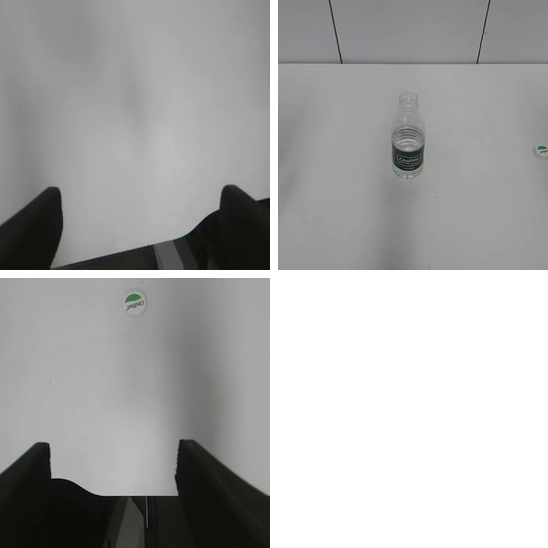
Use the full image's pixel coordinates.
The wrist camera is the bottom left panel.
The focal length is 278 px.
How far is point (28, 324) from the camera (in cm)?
38.0
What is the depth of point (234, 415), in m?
0.351
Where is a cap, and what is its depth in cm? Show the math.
Position in the image: (135, 303)
Endpoints: (123, 303), (146, 303)
Apparent size = 146 - 123 = 23 px
Real size ≈ 2.9 cm
Depth = focal length * real size / apparent size = 278 * 2.9 / 23 = 35.1 cm
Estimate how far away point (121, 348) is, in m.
0.365
